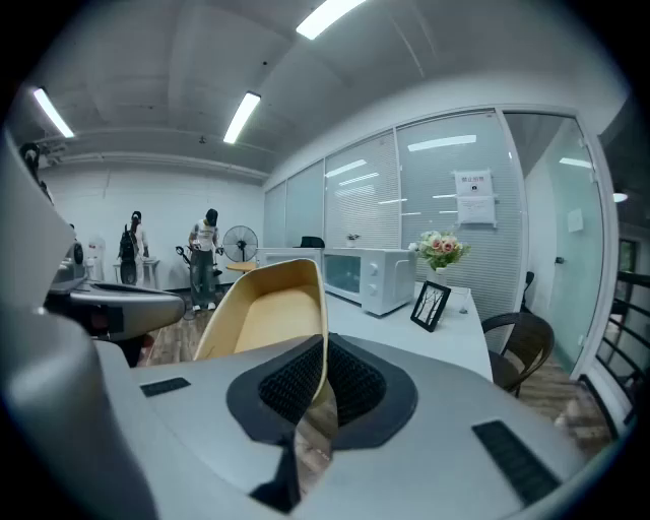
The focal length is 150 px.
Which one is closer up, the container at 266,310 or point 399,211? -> container at 266,310
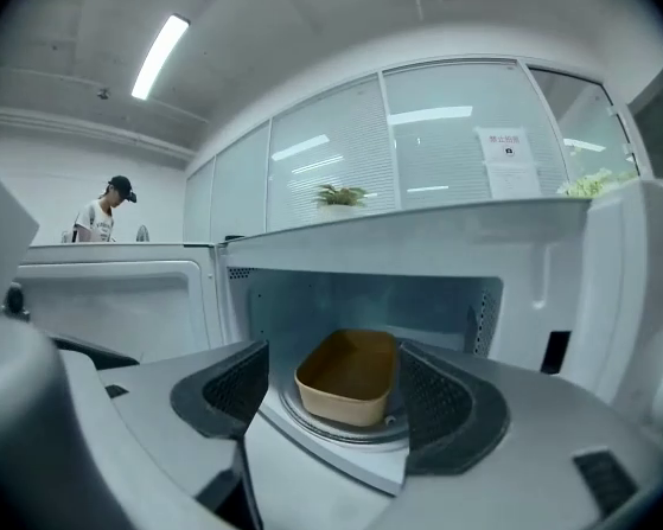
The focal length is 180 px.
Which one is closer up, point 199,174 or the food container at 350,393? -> food container at 350,393
